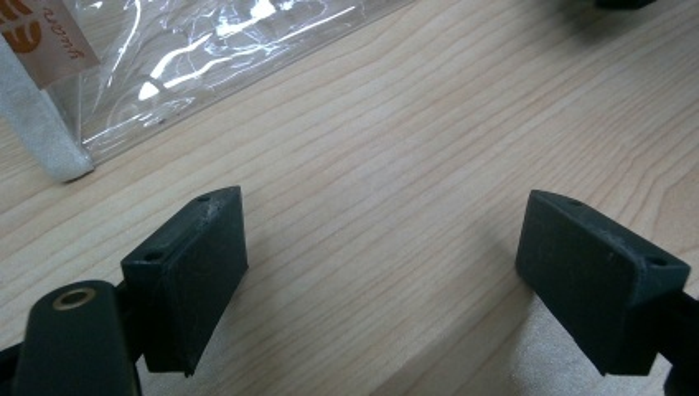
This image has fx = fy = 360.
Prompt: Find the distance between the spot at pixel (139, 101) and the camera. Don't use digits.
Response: thirteen centimetres

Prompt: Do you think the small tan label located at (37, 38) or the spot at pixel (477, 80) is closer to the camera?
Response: the small tan label located at (37, 38)

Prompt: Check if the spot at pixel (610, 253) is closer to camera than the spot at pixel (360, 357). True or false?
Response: true

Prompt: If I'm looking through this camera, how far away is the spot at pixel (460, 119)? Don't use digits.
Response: thirteen centimetres

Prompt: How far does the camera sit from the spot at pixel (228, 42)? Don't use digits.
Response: fourteen centimetres

